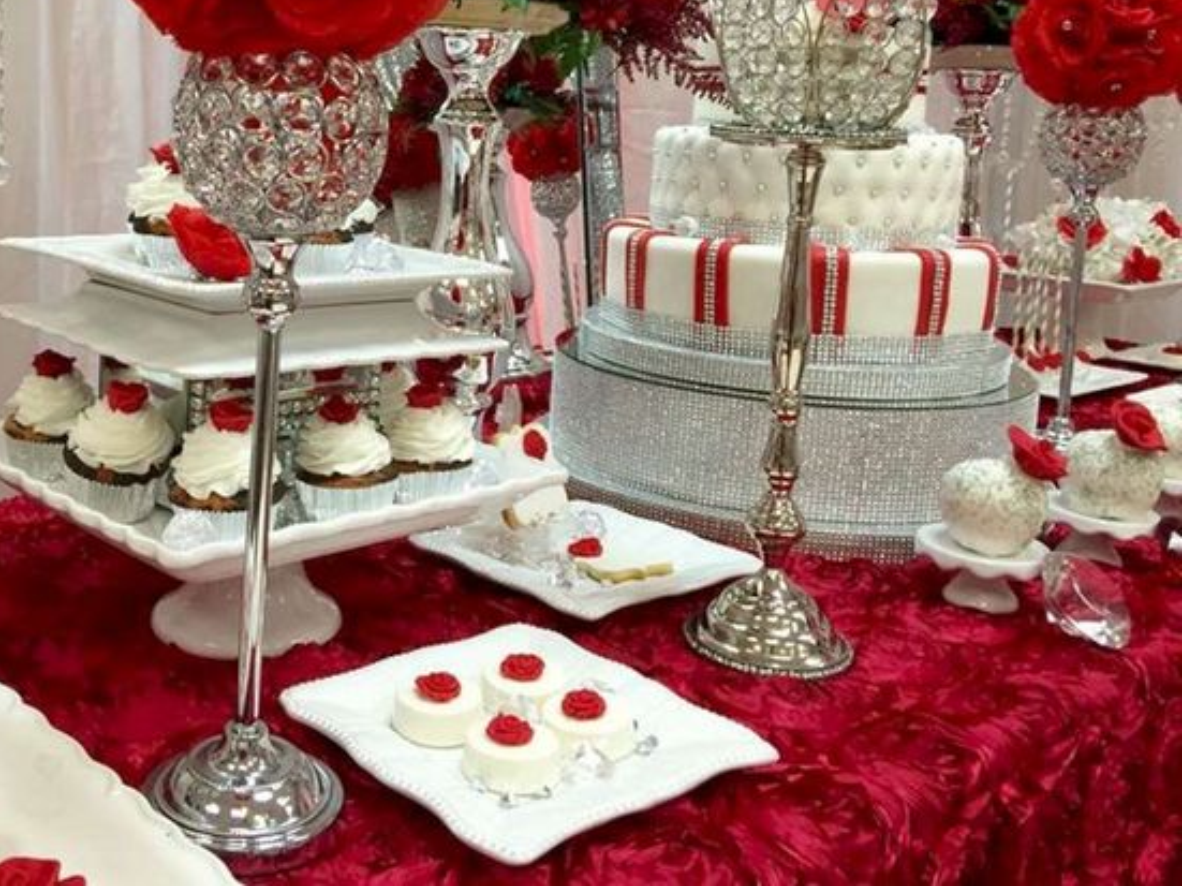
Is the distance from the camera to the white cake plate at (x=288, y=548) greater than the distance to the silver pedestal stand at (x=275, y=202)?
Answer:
Yes.
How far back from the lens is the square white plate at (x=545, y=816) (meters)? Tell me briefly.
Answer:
It's roughly 1.08 m from the lens.
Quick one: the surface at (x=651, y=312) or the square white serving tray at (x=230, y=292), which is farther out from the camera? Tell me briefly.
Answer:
My answer is the surface at (x=651, y=312).
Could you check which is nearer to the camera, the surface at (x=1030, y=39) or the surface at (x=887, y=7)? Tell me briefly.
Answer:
Should be the surface at (x=887, y=7).
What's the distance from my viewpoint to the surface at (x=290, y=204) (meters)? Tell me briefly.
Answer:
About 1.02 m from the camera.
